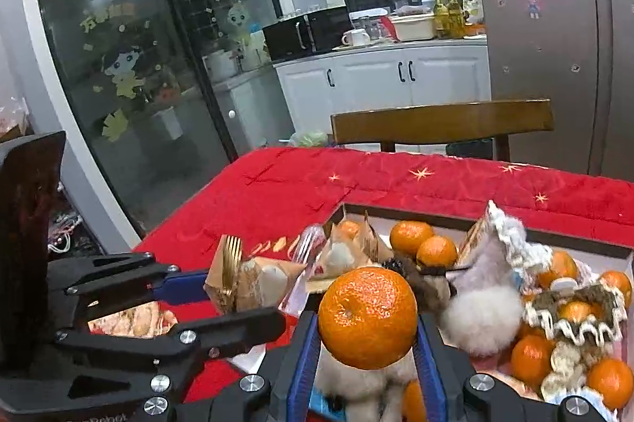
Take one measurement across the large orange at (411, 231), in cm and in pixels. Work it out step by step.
Physical span ~ 3.5 cm
Edges: (396, 250), (420, 222)
Apparent span = sqrt((420 - 396)**2 + (250 - 222)**2) = 37 px
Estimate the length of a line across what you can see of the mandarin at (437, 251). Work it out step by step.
Physical span ~ 3.5 cm
Edges: (418, 250), (457, 252)
Apparent span = sqrt((457 - 418)**2 + (252 - 250)**2) = 39 px
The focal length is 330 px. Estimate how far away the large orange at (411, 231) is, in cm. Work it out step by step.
Distance from the camera = focal length * physical span / apparent span = 330 * 3.5 / 37 = 31.2 cm
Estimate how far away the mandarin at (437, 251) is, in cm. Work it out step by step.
Distance from the camera = focal length * physical span / apparent span = 330 * 3.5 / 39 = 29.6 cm
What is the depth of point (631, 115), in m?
0.781
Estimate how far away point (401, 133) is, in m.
0.724
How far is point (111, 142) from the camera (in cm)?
118.7
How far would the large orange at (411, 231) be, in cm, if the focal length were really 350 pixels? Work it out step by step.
Distance from the camera = focal length * physical span / apparent span = 350 * 3.5 / 37 = 33.1 cm
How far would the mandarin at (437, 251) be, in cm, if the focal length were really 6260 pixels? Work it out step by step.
Distance from the camera = focal length * physical span / apparent span = 6260 * 3.5 / 39 = 561.8 cm
